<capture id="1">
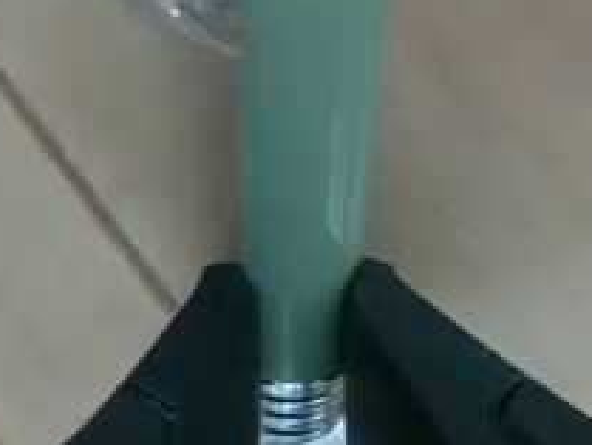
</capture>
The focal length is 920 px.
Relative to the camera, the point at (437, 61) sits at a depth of 0.08 m.
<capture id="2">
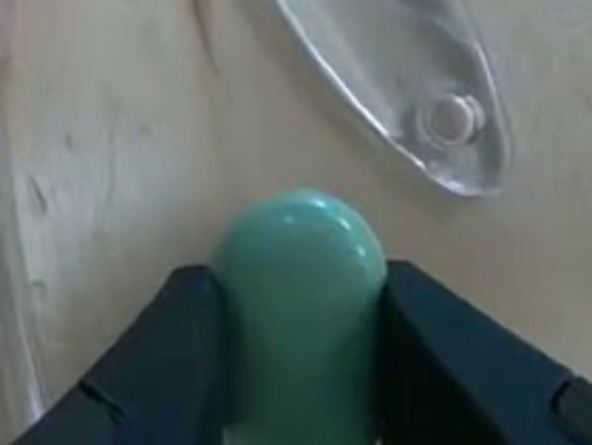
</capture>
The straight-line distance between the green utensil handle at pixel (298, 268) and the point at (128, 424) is 0.03 m.
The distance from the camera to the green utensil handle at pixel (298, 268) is 0.10 m.
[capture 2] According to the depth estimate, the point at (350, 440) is 0.10 m from the camera.
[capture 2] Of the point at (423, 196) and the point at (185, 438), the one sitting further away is the point at (423, 196).
